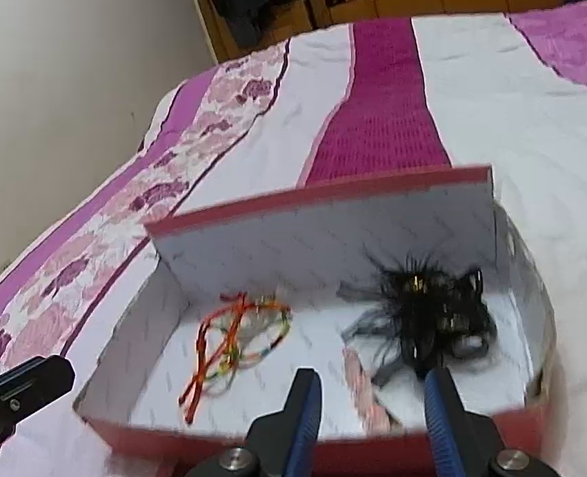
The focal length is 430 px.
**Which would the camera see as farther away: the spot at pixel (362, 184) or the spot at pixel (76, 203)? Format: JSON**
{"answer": "spot at pixel (76, 203)"}

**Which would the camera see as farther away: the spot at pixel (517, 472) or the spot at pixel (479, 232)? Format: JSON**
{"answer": "spot at pixel (479, 232)"}

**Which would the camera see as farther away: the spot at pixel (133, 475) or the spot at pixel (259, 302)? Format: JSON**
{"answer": "spot at pixel (259, 302)"}

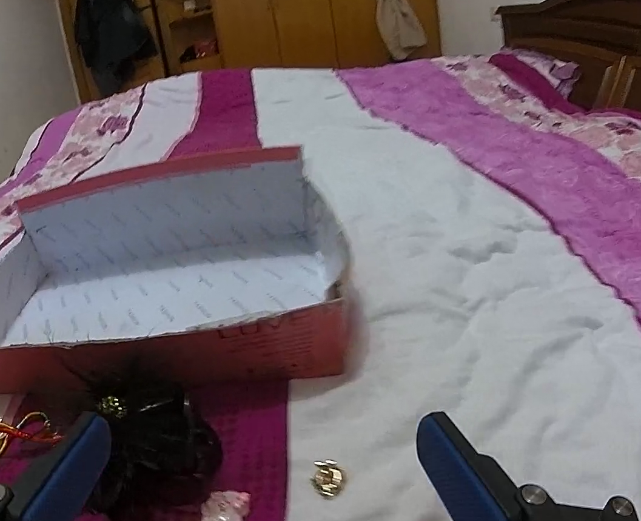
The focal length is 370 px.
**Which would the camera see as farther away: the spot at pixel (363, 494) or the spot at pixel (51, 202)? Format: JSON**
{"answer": "spot at pixel (51, 202)"}

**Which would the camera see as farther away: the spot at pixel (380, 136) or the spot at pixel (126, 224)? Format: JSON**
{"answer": "spot at pixel (380, 136)"}

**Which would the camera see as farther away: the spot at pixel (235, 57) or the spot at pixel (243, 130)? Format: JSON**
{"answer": "spot at pixel (235, 57)"}

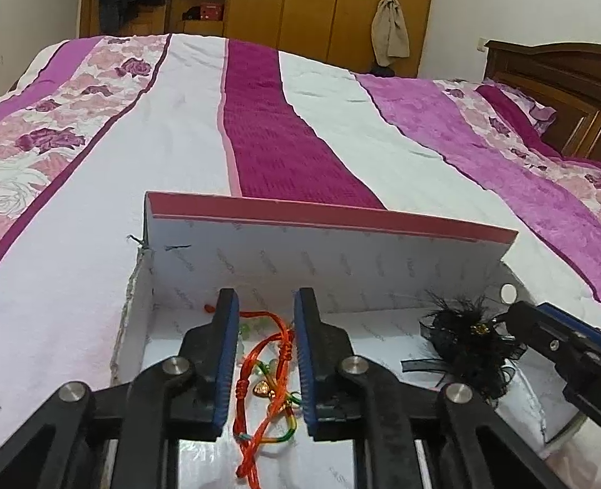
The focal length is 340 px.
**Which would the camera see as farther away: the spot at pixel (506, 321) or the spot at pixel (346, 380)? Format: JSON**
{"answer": "spot at pixel (506, 321)"}

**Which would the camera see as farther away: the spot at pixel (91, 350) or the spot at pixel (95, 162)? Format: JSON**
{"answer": "spot at pixel (95, 162)"}

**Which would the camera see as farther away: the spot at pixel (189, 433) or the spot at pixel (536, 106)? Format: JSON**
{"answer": "spot at pixel (536, 106)"}

